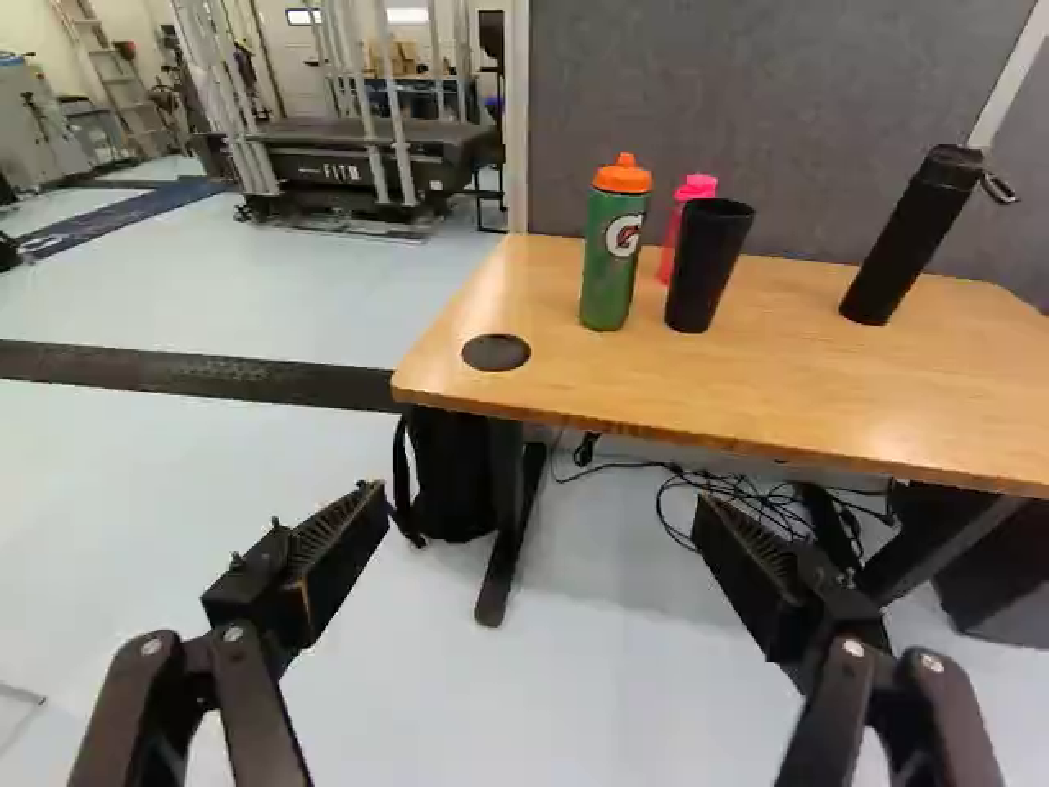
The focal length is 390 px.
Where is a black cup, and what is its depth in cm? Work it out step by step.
Position in the image: (705, 268)
Edges: (674, 259), (731, 271)
Size in the image = sqrt((731 - 674)^2 + (271 - 259)^2) = 58 px
Real size: about 7.5 cm
Depth = focal length * real size / size in the image = 390 * 7.5 / 58 = 50.4 cm
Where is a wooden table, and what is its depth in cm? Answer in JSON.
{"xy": [787, 369], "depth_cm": 52.1}
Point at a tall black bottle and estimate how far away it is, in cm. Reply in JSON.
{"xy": [913, 238], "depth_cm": 54.1}
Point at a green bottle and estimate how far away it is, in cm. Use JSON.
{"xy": [615, 253], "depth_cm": 50.5}
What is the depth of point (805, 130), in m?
0.721
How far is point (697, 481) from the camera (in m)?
1.244
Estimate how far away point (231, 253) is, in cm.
263.5
